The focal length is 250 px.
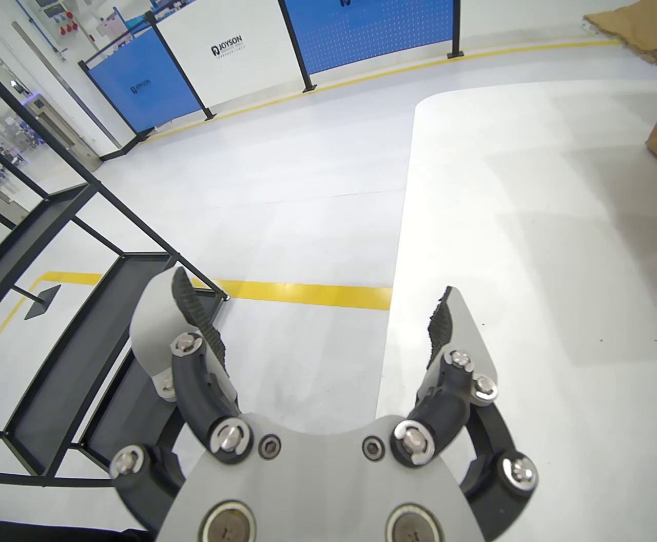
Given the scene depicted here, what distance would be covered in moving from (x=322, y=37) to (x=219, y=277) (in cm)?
239.4

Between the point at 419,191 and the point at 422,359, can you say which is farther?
the point at 419,191

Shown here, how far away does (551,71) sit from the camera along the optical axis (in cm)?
149.0

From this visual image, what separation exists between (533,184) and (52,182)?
5241 millimetres

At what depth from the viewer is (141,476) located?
2.62 inches

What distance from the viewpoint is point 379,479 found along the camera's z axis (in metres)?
0.060

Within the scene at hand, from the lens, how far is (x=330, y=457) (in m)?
0.063

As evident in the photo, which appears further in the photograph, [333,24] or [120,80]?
[120,80]

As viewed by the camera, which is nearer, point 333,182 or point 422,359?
point 422,359

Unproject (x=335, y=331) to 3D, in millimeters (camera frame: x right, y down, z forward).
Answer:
(66, 209, 940)

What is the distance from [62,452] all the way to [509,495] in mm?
976

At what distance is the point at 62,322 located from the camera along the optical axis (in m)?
1.478

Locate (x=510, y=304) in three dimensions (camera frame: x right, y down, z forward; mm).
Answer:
(178, 26, 221)

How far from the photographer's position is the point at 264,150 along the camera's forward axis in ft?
6.372

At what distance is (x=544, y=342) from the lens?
196 millimetres

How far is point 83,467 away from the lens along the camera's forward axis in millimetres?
938

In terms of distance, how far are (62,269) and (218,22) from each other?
2621 millimetres

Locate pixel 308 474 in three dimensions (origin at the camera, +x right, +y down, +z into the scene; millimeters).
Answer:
(-2, 50, 60)

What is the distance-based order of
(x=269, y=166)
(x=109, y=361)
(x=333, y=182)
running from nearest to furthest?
(x=109, y=361), (x=333, y=182), (x=269, y=166)

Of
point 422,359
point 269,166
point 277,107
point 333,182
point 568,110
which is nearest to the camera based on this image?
point 422,359

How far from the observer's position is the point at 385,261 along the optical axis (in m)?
1.043

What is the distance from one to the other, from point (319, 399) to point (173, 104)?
3719 millimetres

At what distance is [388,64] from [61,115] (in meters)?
4.106
